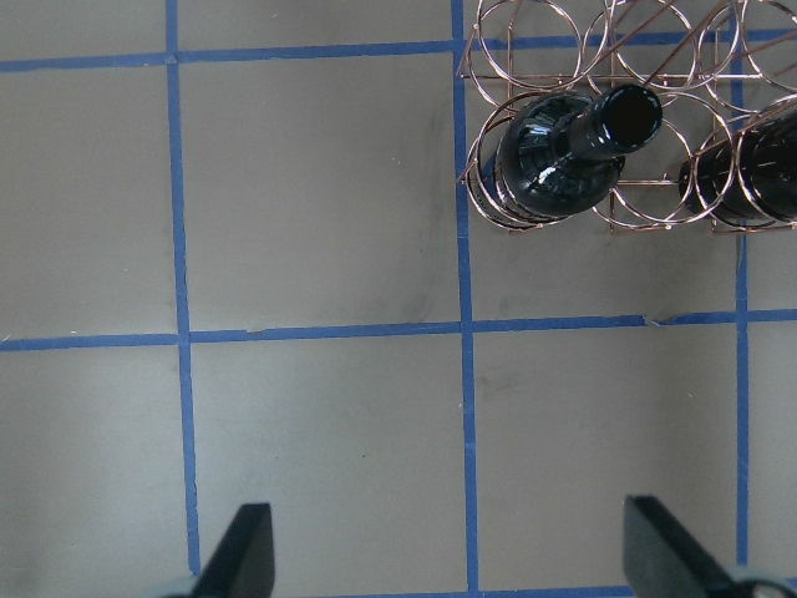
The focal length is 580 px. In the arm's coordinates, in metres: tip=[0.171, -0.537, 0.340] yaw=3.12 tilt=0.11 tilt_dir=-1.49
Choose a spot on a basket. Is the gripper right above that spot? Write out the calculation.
Basket: pixel (660, 201)
Where the gripper would land: (421, 372)
Offset right in the image: about 0.206 m
Offset up in the image: about 0.144 m
Image right, in the arm's axes = (cos(yaw), sin(yaw)) = (cos(3.12), sin(3.12)) = (-1.000, 0.022)
Image up, in the arm's axes = (-sin(yaw), cos(yaw)) = (-0.022, -1.000)
Move = offset right * image right + offset up * image up = 0.206 * (-1.000, 0.022) + 0.144 * (-0.022, -1.000) = (-0.209, -0.139) m
Target = tip + move = (0.171, -0.537) + (-0.209, -0.139) = (-0.038, -0.676) m
Length of the move = sqrt((-0.209)^2 + (-0.139)^2) = 0.251 m
Lined up (within 0.02 m)? 0.251 >= 0.02, so no
